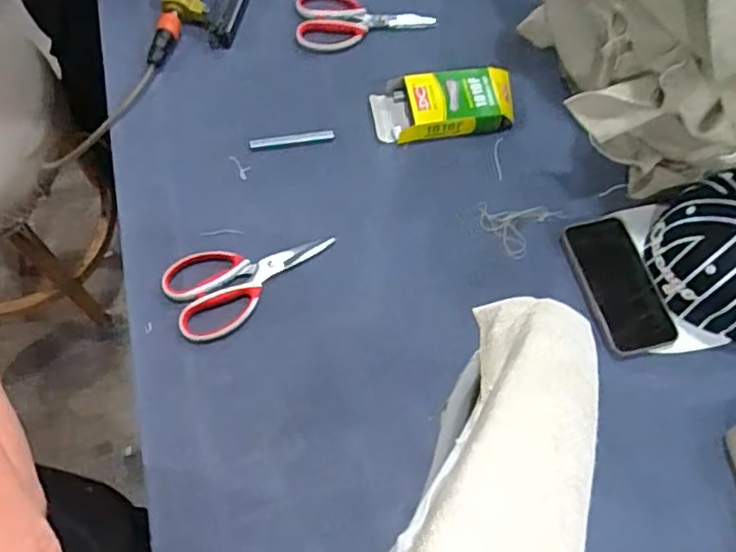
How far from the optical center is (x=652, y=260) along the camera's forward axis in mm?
707

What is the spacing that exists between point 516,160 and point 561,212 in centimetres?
8.8

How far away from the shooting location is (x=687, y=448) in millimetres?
640

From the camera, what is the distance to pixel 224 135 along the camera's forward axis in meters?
0.796

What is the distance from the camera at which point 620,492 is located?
0.628 meters

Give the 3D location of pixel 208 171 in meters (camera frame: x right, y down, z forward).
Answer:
(-0.193, -0.126, 0.763)

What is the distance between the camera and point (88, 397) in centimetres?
139.5

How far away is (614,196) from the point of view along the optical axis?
0.746 m

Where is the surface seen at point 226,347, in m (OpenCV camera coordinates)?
(-0.151, 0.076, 0.673)

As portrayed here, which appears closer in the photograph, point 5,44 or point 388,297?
point 388,297

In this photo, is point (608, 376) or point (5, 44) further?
point (5, 44)

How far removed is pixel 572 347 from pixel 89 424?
127.7 centimetres

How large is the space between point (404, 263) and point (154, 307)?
0.278 meters

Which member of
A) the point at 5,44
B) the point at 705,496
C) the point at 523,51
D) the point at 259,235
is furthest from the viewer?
the point at 5,44

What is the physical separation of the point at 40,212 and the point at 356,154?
1.086 metres

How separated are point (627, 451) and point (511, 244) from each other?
0.824ft

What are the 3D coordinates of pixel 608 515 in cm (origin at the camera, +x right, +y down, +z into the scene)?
(24.0, 23.8, 62.8)

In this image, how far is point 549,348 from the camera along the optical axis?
1.180 feet

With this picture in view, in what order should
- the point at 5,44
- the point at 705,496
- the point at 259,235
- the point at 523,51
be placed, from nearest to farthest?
the point at 705,496 → the point at 259,235 → the point at 523,51 → the point at 5,44

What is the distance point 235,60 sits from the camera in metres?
0.838

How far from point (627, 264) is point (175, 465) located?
2.266ft

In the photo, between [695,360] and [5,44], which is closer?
[695,360]

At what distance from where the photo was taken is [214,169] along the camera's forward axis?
76.3 centimetres
